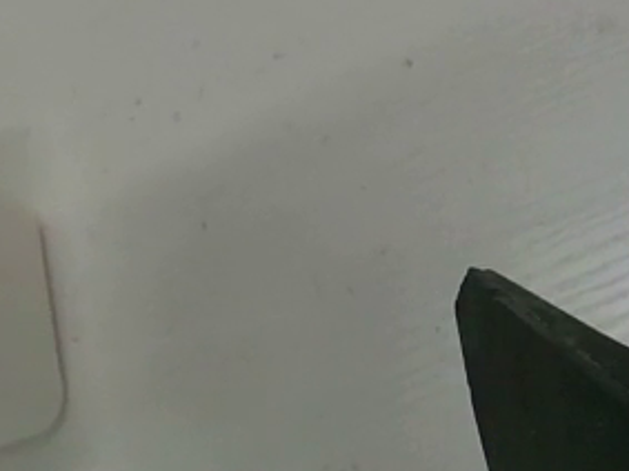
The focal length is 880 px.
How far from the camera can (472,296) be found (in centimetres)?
14.6

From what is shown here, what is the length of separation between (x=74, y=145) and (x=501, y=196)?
0.524 ft

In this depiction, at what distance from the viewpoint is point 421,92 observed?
287 mm

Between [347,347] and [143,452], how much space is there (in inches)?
2.95

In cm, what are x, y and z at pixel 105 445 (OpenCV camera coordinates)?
(-6.9, 6.9, 28.7)

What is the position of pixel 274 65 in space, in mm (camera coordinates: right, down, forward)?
(-15, -60, 308)

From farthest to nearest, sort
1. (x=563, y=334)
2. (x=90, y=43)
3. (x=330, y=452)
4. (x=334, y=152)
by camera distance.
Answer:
(x=90, y=43)
(x=334, y=152)
(x=330, y=452)
(x=563, y=334)

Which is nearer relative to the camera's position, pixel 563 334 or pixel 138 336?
pixel 563 334

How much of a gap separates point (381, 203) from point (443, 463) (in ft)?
0.262

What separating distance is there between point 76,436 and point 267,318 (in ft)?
0.252

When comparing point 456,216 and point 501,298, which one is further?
point 456,216

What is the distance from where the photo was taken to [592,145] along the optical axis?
0.868 ft

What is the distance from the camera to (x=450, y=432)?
10.00 inches

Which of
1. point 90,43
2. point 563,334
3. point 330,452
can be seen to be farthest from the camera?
point 90,43

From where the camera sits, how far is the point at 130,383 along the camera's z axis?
0.954 ft

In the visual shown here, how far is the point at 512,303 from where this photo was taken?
0.415ft

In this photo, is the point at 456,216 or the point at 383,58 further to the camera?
the point at 383,58

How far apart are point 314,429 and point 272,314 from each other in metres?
0.038

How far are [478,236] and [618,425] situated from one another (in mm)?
178

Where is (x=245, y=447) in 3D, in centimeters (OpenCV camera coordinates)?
(-2.2, 6.5, 27.2)

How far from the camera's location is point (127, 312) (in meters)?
0.299

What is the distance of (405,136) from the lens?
0.933 feet

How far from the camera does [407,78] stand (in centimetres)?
29.0
